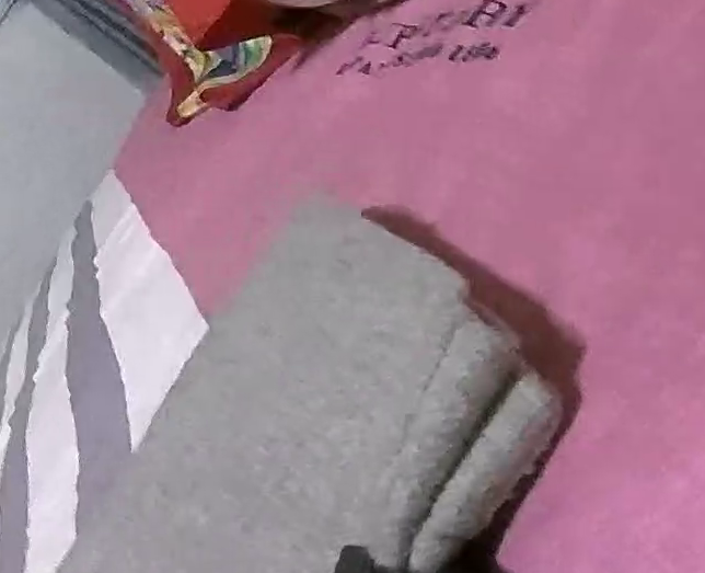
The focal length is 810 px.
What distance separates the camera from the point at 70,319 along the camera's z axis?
0.666 meters

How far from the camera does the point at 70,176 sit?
208.4cm

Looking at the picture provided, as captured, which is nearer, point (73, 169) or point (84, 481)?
point (84, 481)

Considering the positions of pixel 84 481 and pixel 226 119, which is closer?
pixel 84 481

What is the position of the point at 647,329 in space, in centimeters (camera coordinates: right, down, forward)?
(5.4, 0.7, 14.5)

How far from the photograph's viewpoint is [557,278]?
0.580 ft

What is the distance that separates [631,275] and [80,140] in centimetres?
211.3

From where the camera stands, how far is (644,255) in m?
0.159

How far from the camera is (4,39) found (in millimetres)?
1989

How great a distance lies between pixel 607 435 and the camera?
13.8cm

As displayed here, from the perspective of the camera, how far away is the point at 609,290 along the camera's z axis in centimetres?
16.1

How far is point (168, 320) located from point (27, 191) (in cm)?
185.6

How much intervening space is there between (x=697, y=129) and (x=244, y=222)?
0.247 metres

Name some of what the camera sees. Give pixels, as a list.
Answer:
- leg cuffs [345,397]

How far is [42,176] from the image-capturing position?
81.20 inches

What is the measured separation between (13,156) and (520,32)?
2.019 metres

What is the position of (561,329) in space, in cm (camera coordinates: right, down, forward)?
(4.3, 0.8, 16.5)

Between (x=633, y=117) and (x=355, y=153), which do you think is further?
(x=355, y=153)
